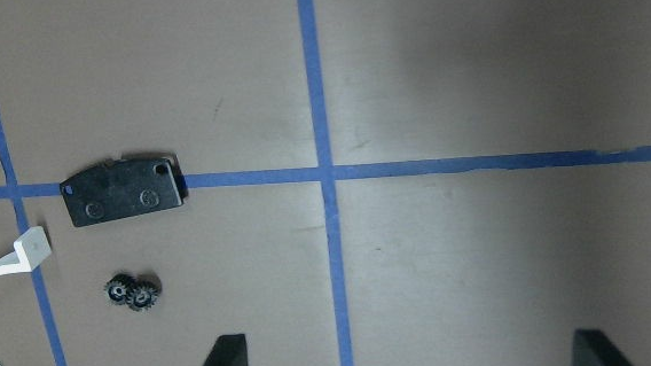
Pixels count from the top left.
<question>How far forward along the gripper's axis does the small black toothed gear at <118, 288> sit relative to the gripper's fingertips? [m]</question>
<answer>roughly 0.234 metres</answer>
<question>Relative to the gripper, how far over to the left or right is the small black toothed gear at <118, 288>? [m]</question>
<answer>left by 0.201 metres</answer>
